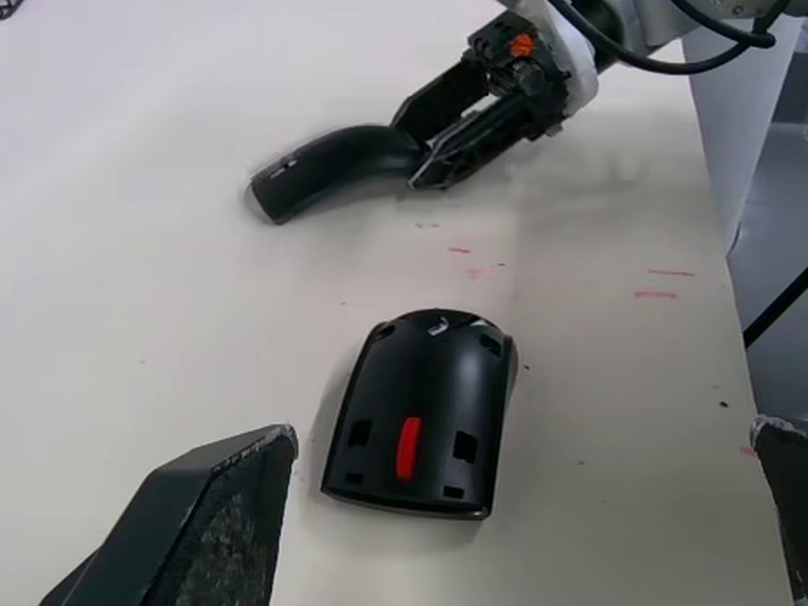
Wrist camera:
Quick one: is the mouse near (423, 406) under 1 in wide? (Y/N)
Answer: N
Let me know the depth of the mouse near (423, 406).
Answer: 9.5 in
